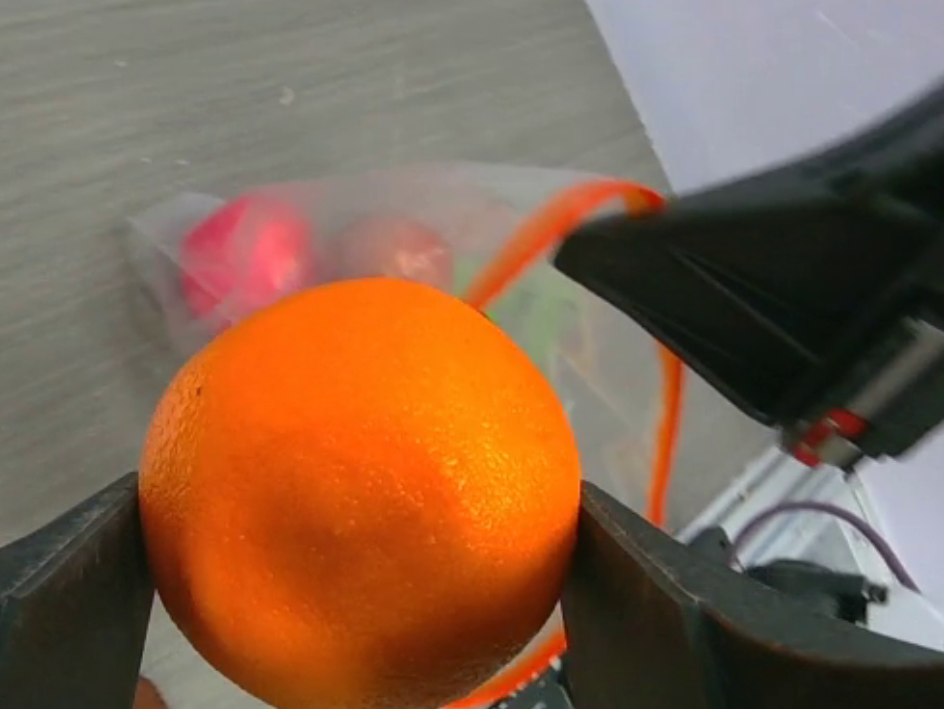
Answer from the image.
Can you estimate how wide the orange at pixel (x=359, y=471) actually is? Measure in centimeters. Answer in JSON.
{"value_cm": 7.0}
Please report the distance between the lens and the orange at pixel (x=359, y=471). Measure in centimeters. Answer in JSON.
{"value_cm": 10.9}
